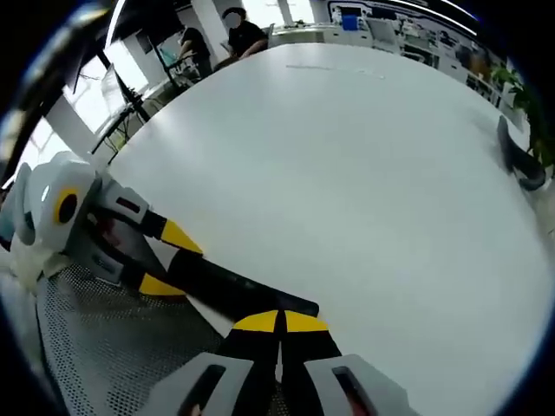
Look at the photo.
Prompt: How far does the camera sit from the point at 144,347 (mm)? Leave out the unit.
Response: 109

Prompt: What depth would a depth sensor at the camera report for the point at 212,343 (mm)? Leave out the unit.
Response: 132

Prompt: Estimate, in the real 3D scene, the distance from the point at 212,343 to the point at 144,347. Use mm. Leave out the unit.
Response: 74

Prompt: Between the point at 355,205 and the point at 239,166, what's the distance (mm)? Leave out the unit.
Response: 150

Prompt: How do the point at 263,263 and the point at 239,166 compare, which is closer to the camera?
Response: point at 263,263

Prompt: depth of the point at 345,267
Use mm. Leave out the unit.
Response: 144

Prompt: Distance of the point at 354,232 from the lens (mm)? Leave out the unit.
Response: 155

